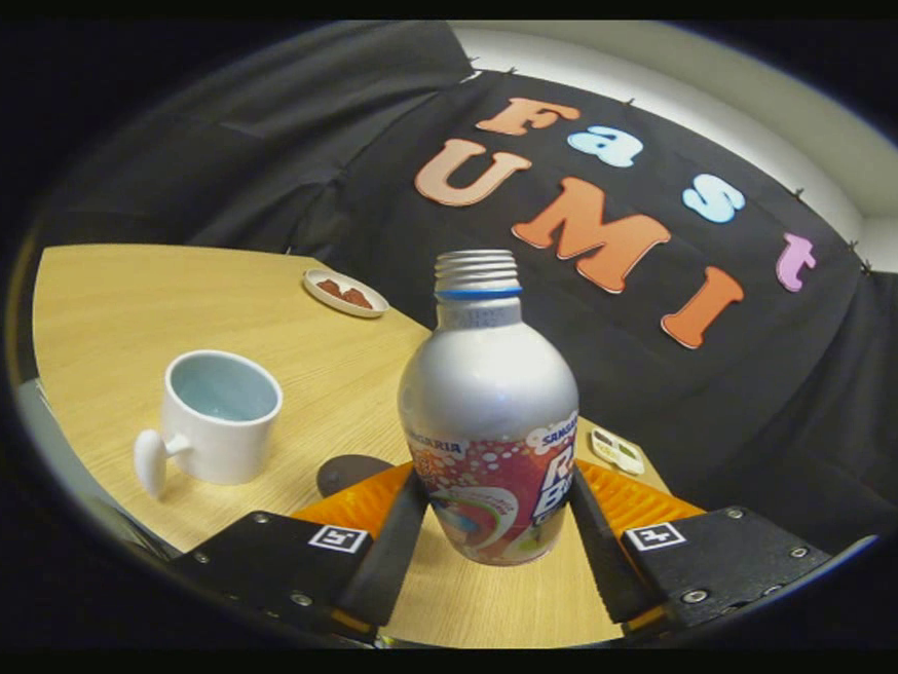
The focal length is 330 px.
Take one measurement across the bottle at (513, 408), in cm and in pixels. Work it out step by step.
Actual size ≈ 6.1 cm
Edge pixels: (399, 408), (577, 408)
Size in the image = 577 - 399 = 178 px
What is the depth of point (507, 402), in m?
0.097
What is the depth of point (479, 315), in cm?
10.5
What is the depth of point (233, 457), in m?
0.148
